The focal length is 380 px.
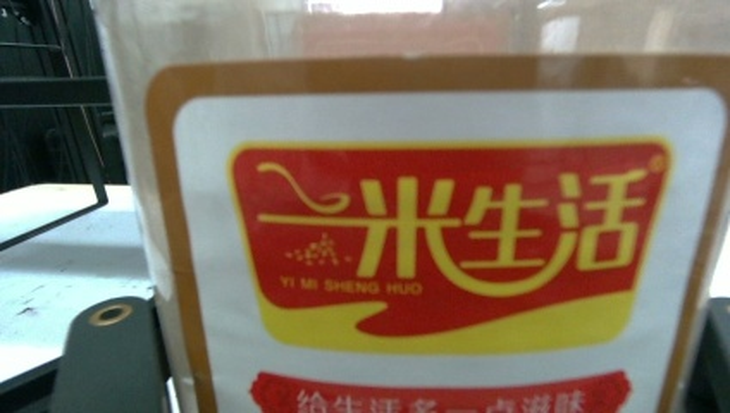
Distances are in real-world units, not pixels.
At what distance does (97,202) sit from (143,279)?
9.20 inches

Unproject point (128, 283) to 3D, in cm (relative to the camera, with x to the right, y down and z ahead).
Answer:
(-18.0, 5.9, 28.3)

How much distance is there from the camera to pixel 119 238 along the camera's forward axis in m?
0.360

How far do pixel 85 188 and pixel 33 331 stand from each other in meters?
0.370

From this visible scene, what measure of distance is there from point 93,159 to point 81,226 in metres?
0.093

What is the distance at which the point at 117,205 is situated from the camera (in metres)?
0.455

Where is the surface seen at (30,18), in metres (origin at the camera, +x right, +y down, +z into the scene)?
(-0.930, -0.523, 1.038)

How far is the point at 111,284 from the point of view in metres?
0.282

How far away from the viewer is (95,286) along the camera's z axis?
27.9 cm

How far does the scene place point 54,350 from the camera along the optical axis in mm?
216

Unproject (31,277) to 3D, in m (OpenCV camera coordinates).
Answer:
(-0.264, 0.057, 0.295)

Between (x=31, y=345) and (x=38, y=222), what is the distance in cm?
25.4

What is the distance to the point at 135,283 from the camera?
28.3 cm

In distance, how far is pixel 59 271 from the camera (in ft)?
0.995

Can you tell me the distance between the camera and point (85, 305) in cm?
25.7

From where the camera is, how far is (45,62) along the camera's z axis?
1.062 metres
